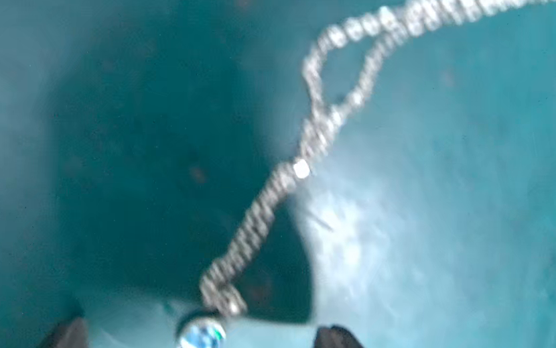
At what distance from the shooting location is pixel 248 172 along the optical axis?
8.9 centimetres

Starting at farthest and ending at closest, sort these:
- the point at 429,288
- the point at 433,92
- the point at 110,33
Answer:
the point at 429,288
the point at 433,92
the point at 110,33

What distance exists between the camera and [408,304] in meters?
0.11

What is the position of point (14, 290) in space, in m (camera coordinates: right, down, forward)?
(-0.054, 0.022, 0.088)

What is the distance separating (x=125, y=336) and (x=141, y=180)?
0.04 meters

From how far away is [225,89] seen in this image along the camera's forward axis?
0.08 m

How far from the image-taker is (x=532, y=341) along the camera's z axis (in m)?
0.13

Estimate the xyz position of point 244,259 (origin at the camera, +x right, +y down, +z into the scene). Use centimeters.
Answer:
(-0.8, 1.6, 9.8)

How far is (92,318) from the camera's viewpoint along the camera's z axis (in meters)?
0.10

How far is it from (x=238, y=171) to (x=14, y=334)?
0.06m

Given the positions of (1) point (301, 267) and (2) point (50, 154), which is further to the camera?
(1) point (301, 267)

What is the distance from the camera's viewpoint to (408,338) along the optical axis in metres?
0.12

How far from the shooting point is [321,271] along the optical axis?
0.342 feet

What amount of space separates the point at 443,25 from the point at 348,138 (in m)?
0.03

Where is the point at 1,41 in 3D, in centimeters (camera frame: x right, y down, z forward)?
(-4.6, -2.0, 6.7)

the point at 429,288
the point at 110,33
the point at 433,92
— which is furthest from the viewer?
the point at 429,288

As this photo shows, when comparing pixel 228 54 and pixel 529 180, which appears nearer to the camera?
pixel 228 54

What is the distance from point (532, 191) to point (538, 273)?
2.1cm

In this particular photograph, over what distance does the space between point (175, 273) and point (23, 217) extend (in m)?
0.03

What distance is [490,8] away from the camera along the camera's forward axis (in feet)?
0.28

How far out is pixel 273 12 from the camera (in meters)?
0.08

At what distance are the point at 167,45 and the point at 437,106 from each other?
0.175ft

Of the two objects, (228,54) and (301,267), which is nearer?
(228,54)
